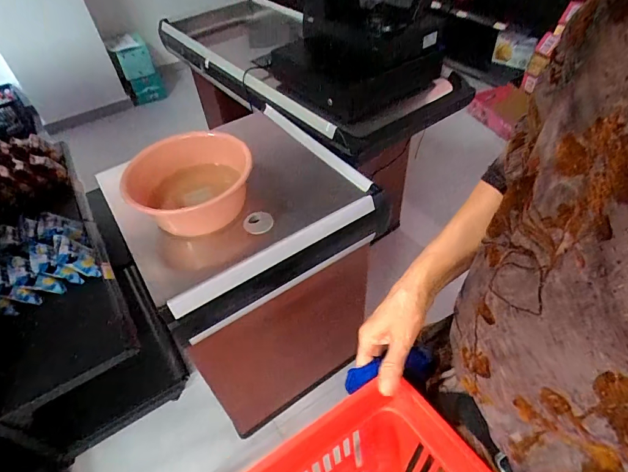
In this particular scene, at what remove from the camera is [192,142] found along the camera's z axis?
84.8 cm

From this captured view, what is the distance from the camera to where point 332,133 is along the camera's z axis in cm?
100.0

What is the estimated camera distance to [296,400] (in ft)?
4.35

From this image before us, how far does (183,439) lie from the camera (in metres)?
1.29

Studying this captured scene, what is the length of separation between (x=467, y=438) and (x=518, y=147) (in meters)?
0.30

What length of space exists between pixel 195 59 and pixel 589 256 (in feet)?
4.01

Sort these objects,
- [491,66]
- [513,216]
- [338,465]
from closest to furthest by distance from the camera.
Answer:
[513,216] → [338,465] → [491,66]

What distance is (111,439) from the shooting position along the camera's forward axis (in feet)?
4.04

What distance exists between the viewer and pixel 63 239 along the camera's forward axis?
3.776ft

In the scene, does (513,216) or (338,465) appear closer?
(513,216)

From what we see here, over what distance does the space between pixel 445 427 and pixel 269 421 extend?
102.8cm

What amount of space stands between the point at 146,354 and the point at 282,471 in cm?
106.4

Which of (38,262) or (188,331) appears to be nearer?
(188,331)

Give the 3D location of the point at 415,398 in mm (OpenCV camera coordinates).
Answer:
(112, 180, 422)

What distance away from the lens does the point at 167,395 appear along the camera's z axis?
1.32m

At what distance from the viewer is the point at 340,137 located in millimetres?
1007

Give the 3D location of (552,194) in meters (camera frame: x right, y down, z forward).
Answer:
(0.161, -0.028, 0.257)

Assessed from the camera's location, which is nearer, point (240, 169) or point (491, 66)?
point (240, 169)

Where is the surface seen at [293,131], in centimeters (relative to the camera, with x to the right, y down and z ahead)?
(-5.3, -27.1, 99.3)

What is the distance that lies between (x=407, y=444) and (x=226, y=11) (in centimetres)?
109.8

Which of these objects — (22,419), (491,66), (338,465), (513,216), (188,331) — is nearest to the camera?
(513,216)

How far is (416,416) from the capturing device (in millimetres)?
416

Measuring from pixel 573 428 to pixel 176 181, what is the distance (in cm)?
87.1
